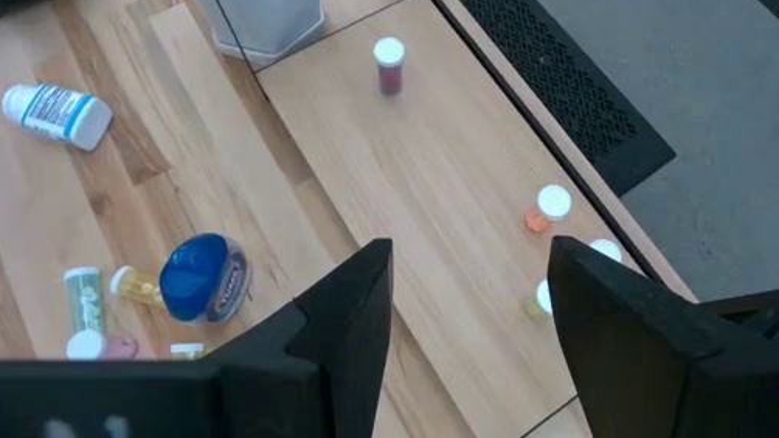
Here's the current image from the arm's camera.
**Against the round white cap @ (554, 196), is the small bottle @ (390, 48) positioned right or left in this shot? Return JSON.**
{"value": "left"}

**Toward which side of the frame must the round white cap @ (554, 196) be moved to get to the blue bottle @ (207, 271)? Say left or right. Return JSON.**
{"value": "left"}

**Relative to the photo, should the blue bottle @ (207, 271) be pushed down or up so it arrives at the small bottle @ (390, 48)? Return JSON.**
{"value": "up"}

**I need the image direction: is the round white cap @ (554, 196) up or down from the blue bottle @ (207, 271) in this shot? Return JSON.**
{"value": "up"}

